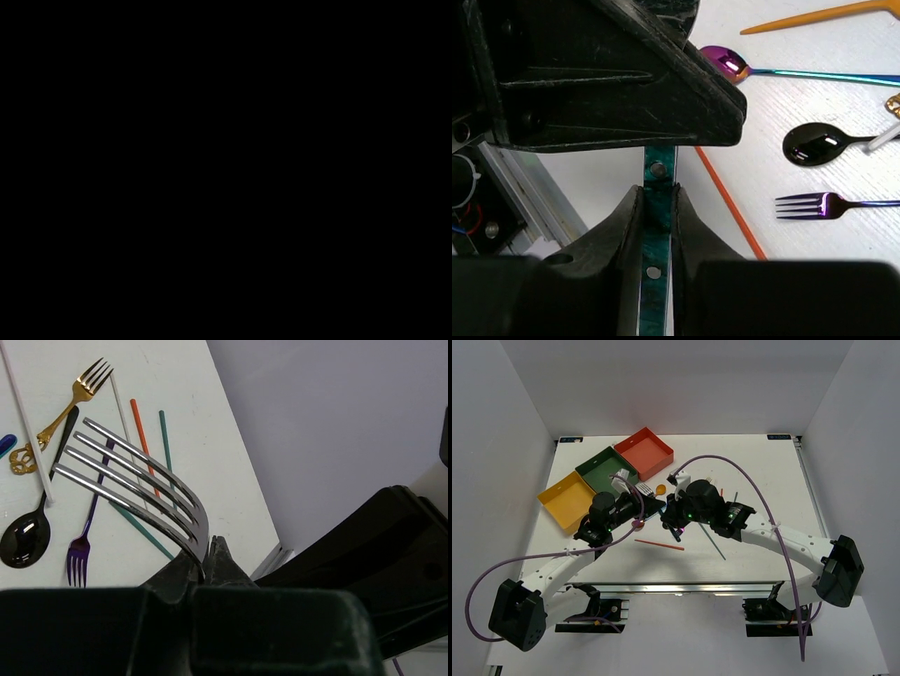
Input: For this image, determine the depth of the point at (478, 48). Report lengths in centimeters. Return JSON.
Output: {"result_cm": 10.5}
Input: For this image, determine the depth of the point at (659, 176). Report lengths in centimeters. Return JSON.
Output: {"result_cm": 13.1}
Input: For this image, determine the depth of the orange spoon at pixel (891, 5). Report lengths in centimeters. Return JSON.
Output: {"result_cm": 30.7}
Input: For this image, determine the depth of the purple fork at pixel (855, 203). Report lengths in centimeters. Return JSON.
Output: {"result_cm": 30.5}
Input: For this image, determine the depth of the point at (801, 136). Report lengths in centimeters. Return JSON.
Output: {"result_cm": 32.4}
